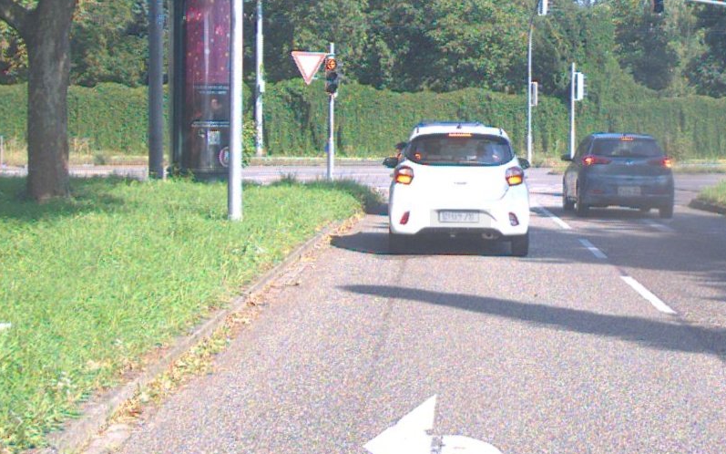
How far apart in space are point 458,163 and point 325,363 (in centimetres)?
790

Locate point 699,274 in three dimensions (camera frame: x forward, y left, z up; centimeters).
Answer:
(1542, -356, -50)

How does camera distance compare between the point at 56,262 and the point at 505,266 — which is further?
the point at 505,266

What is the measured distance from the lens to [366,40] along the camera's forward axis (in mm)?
71024

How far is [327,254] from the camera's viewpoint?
17.5m

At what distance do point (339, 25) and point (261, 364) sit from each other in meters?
61.4

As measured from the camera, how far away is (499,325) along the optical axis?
11411mm

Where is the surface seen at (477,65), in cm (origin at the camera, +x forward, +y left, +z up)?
(7122, -560, 749)

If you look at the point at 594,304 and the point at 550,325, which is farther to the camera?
the point at 594,304

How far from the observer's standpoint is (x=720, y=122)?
230 feet

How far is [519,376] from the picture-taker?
360 inches

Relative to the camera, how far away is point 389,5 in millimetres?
79279

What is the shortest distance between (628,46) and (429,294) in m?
66.9

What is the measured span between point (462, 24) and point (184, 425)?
65012mm

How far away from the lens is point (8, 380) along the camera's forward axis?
738 centimetres

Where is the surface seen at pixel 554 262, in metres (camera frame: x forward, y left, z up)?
(16.79, -2.20, -0.39)

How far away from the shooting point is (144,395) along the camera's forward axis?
27.1ft

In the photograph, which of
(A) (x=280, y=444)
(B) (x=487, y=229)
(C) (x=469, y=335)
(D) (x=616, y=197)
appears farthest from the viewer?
(D) (x=616, y=197)

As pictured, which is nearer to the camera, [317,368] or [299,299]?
[317,368]

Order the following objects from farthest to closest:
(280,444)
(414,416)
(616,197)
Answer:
(616,197) > (414,416) > (280,444)

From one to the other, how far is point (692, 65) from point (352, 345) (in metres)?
67.6

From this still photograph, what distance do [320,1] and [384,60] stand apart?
730cm

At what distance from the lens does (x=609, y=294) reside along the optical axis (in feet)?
44.4
